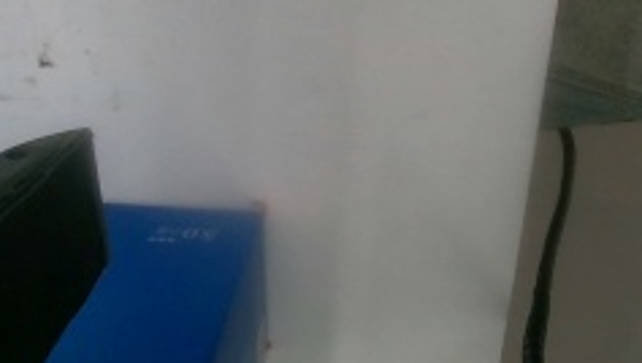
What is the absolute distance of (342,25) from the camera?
0.283 metres

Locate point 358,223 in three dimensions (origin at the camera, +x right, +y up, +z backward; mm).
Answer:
(21, -23, -329)

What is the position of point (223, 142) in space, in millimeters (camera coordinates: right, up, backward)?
(-52, 21, -314)

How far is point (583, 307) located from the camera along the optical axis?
43.96 inches

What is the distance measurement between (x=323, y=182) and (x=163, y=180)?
88 millimetres

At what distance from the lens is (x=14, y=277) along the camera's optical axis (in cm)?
7.4

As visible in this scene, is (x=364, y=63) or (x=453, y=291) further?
(x=453, y=291)

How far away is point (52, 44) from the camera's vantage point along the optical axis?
11.69 inches

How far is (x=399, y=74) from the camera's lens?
291mm

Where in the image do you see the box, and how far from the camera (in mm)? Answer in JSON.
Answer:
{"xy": [150, 345], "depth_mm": 233}

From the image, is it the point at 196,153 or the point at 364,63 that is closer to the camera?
the point at 364,63

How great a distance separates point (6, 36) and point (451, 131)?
0.764 feet

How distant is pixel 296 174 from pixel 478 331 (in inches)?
5.72

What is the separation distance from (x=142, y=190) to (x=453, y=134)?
0.566ft

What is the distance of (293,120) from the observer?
12.04 inches

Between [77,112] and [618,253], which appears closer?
[77,112]

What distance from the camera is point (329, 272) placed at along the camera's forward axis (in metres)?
0.344

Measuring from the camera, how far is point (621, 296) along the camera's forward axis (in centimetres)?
110.0
